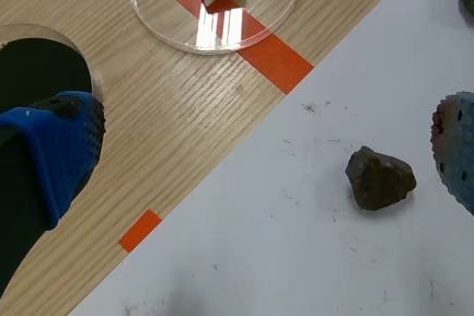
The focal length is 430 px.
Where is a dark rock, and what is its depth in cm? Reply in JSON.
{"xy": [381, 179], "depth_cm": 16.7}
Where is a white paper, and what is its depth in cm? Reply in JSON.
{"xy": [286, 276], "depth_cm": 17.6}
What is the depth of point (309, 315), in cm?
17.1
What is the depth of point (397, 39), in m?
0.209
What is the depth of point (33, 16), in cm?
23.2
